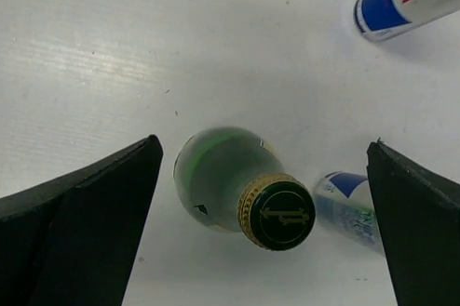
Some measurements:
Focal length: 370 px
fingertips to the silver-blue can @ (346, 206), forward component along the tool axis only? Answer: 3.4 centimeters
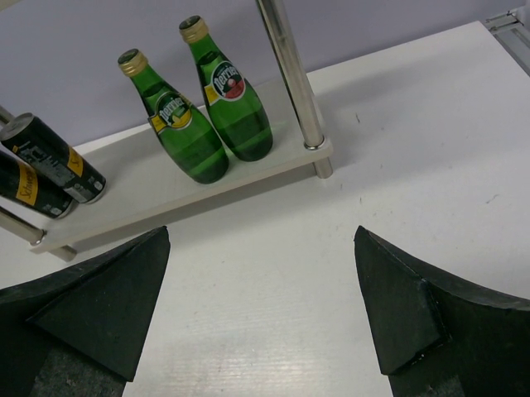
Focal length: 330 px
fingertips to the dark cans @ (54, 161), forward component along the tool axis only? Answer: 24.3 centimeters
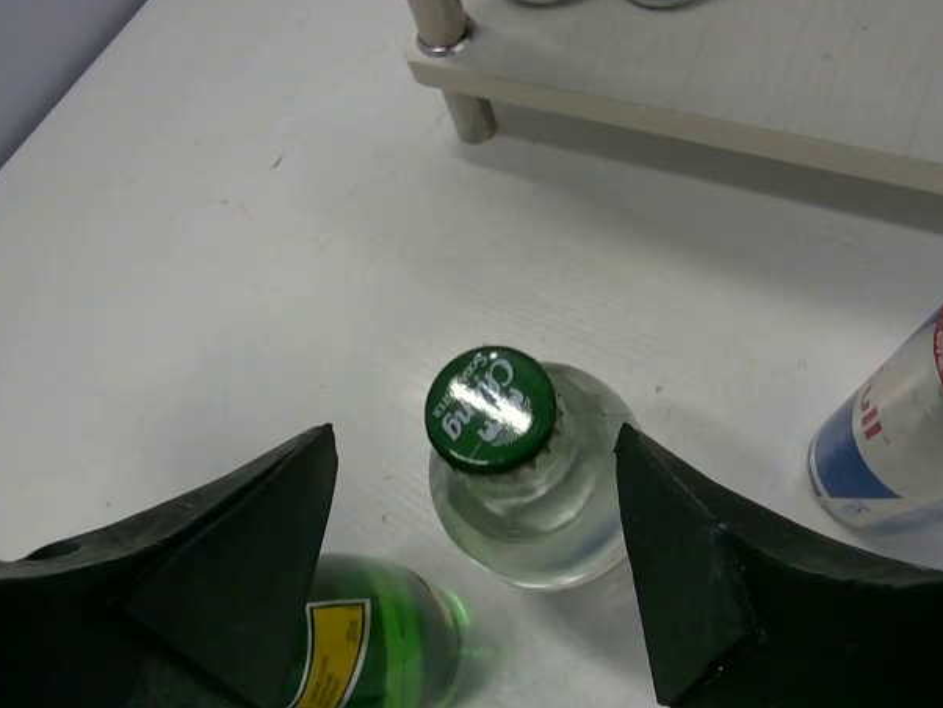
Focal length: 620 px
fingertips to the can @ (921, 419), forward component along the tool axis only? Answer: 0.8 centimeters
